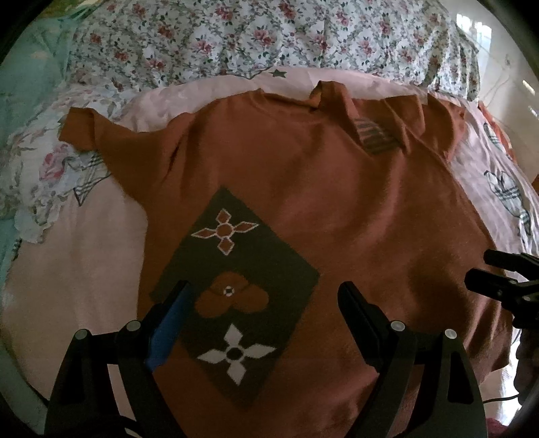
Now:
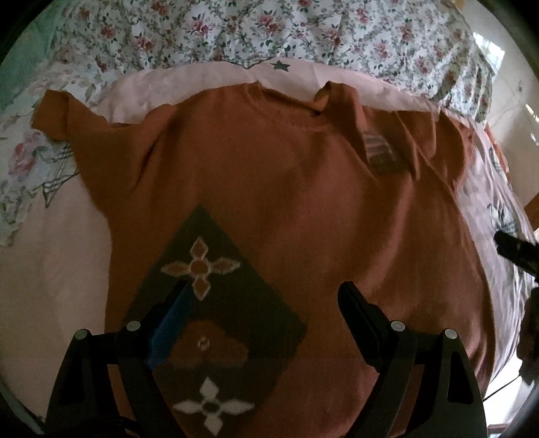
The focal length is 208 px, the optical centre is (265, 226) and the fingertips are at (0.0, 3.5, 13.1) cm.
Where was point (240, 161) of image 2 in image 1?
[252, 152]
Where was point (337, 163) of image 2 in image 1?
[335, 148]
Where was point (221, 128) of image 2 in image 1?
[233, 128]
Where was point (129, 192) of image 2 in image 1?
[160, 184]
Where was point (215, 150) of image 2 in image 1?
[230, 146]
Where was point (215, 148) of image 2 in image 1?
[230, 144]
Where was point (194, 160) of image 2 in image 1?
[213, 155]
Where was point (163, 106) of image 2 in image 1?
[182, 115]
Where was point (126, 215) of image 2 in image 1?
[159, 200]
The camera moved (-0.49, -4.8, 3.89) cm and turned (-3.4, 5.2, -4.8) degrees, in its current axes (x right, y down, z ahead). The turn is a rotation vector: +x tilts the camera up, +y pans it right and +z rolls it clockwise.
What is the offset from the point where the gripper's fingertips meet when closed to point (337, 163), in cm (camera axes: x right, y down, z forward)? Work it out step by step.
In image 1: (335, 148)
Lens distortion: too large to triangulate
Depth ~ 25.3 cm
Right of the camera ~ 9.6 cm
Down from the camera ~ -8.2 cm
Offset = (right, down, depth) - fingertips = (9.6, -8.2, 25.3) - (0.0, 3.5, 13.1) = (9.6, -11.7, 12.2) cm
Is that point where the fingertips would close? no
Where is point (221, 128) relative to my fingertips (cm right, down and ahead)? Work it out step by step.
In image 1: (233, 128)
Lens distortion: small
Corrected for the turn = (233, 128) rotated by (3.4, -5.2, 4.8) degrees = (221, 107)
Shift in y = 107 - 128 = -21 px
Pixels from centre = 107 - 226 = -119 px
Depth = (focal length * move down - pixels from centre * move ahead) / shift = (208 * (-4.8) - (-119) * 3.89) / (-21) = (-998.4 - (-462.91)) / (-21) = -535.49 / (-21) = 25.5 cm
Right of the camera ~ -6.0 cm
Down from the camera ~ -13.2 cm
Offset = (right, down, depth) - fingertips = (-6.0, -13.2, 25.5) - (0.0, 3.5, 13.1) = (-6.0, -16.7, 12.4) cm
Is that point where the fingertips would close? no
